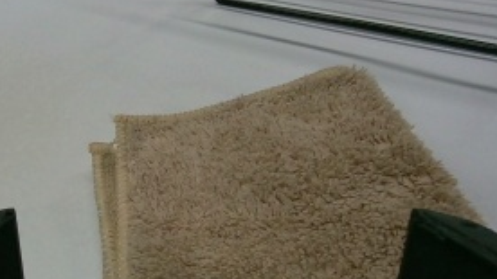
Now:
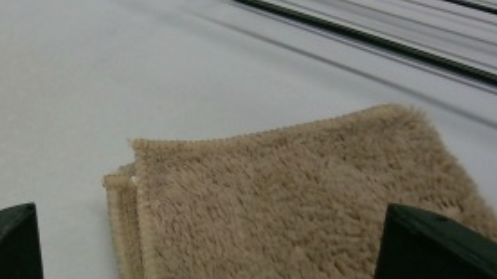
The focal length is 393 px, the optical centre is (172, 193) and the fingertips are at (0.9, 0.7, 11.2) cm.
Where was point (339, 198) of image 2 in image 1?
[283, 145]
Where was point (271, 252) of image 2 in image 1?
[221, 190]
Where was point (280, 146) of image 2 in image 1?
[237, 110]
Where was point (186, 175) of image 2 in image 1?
[159, 140]
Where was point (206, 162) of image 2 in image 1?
[176, 129]
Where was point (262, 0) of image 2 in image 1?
[242, 0]
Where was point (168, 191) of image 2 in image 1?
[142, 153]
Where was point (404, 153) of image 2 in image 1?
[345, 105]
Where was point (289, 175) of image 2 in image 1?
[241, 130]
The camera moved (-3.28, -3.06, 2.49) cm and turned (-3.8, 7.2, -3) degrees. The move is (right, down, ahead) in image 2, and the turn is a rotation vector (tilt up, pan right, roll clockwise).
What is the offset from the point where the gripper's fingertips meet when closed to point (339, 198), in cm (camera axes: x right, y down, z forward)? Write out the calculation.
In image 1: (283, 145)
Lens distortion: small
Corrected for the turn = (283, 145) rotated by (3.8, -7.2, 3) degrees = (235, 124)
Disparity in x = 235 - 339 = -104 px
Pixels from centre = 235 - 172 = 63 px
Depth = (focal length * move right - pixels from centre * move ahead) / disparity = (393 * (-3.28) - 63 * 2.49) / (-104) = (-1289.04 - 156.87) / (-104) = -1445.91 / (-104) = 13.9 cm
Right of the camera = (x - centre x) * depth / focal length = (339 - 172) * 13.9 / 393 = 5.9 cm
Down from the camera = (y - centre y) * depth / focal length = (198 - 193) * 13.9 / 393 = 0.2 cm
Offset = (right, down, depth) - fingertips = (5.9, 0.2, 13.9) - (0.9, 0.7, 11.2) = (5.0, -0.5, 2.7) cm
Would closing now pinch that exact spot? no
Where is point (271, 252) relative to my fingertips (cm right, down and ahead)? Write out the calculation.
In image 1: (221, 190)
Lens distortion: small
Corrected for the turn = (221, 190) rotated by (3.8, -7.2, 3) degrees = (172, 165)
Disparity in x = 172 - 271 = -99 px
Pixels from centre = 172 - 172 = 0 px
Depth = (focal length * move right - pixels from centre * move ahead) / disparity = (393 * (-3.28) - 0 * 2.49) / (-99) = (-1289.04 - 0) / (-99) = -1289.04 / (-99) = 13.0 cm
Right of the camera = (x - centre x) * depth / focal length = (271 - 172) * 13.0 / 393 = 3.3 cm
Down from the camera = (y - centre y) * depth / focal length = (252 - 193) * 13.0 / 393 = 2.0 cm
Offset = (right, down, depth) - fingertips = (3.3, 2.0, 13.0) - (0.9, 0.7, 11.2) = (2.4, 1.3, 1.8) cm
Would closing now pinch that exact spot? maybe
